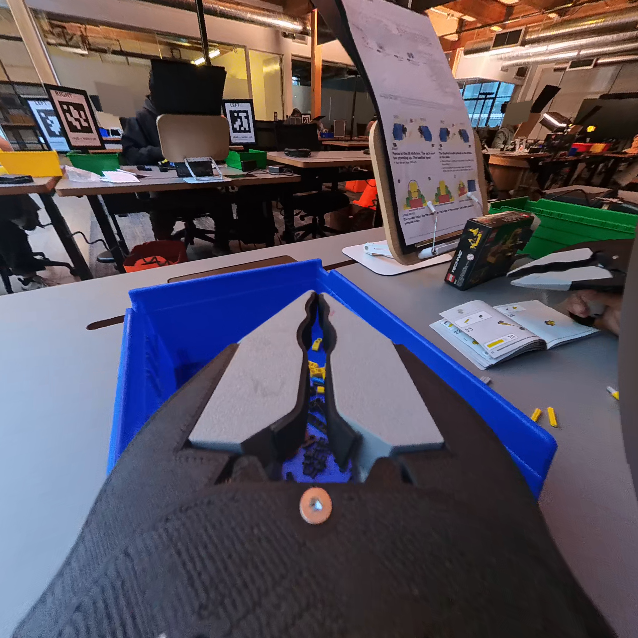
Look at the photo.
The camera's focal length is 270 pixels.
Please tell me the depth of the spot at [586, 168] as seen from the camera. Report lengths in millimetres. Depth: 4742 millimetres.
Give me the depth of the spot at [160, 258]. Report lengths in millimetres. Approximately 1597 millimetres.
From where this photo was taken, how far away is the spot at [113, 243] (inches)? It's roughly 64.5 inches from the lens.
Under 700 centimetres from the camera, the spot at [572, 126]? Yes.
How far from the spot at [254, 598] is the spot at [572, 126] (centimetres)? approx 524.7 centimetres
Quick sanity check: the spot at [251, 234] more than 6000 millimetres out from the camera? No.
